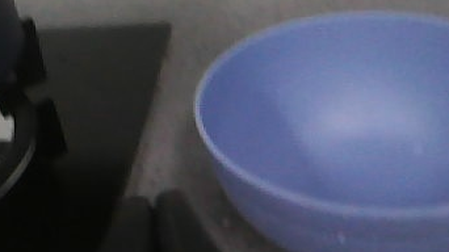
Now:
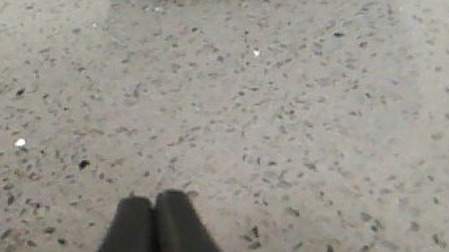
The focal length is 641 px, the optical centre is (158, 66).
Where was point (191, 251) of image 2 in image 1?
on the gripper
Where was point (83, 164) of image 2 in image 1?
out of view
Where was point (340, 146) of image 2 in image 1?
out of view
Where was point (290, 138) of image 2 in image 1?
out of view
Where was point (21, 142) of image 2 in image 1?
out of view
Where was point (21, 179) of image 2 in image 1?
out of view
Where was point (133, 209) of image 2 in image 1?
on the gripper
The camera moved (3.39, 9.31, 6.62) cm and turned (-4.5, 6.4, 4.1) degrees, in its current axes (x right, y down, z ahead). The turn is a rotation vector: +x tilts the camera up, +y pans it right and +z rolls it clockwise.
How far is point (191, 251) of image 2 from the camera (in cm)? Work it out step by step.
In image 1: it moves with the camera, so can't triangulate
Estimated depth ≈ 9.1 cm
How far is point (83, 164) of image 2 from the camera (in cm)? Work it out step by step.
In image 1: out of view, so can't triangulate
Estimated depth ≈ 17.7 cm
